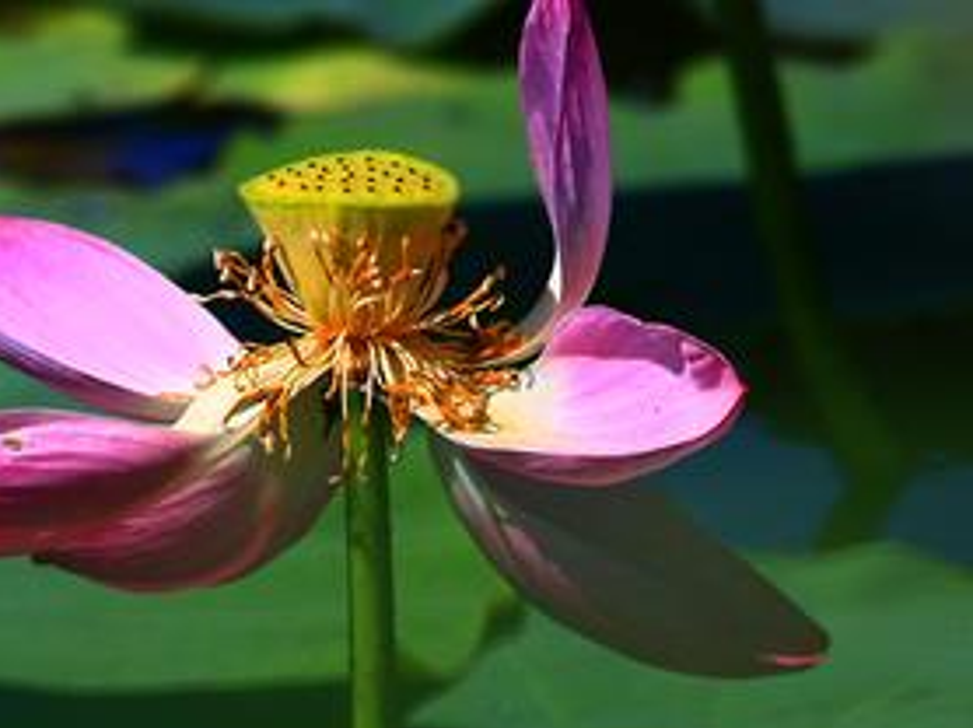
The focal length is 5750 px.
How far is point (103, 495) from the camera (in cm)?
97.8
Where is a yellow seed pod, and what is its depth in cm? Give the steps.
Position in the image: (351, 215)
Edge pixels: (260, 225), (456, 201)
Size in pixels = sqrt((456 - 260)**2 + (225 - 201)**2) = 197 px
True size ~ 3.3 cm
Distance from the camera = focal length * true size / size in pixels = 5750 * 3.3 / 197 = 96.3 cm
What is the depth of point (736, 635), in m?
0.998
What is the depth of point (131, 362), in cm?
99.4
